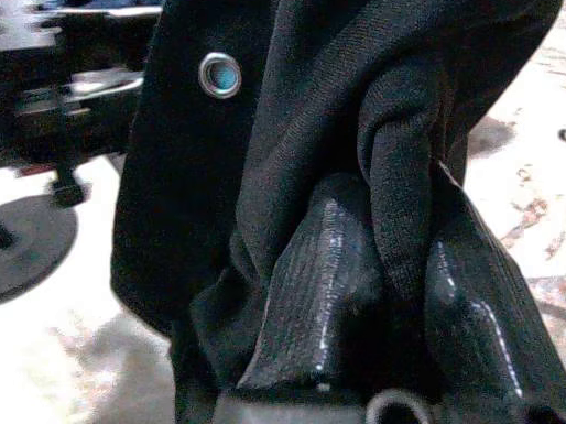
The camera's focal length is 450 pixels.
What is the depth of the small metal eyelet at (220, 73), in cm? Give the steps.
Physical size ≈ 1.2 cm
Edge pixels: (220, 53), (220, 98)
Size in the image = 98 - 53 = 45 px
Depth = focal length × physical size / size in the image = 450 × 1.2 / 45 = 12.0 cm
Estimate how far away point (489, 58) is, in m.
0.091
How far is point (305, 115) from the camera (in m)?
0.082
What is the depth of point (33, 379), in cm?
81.2
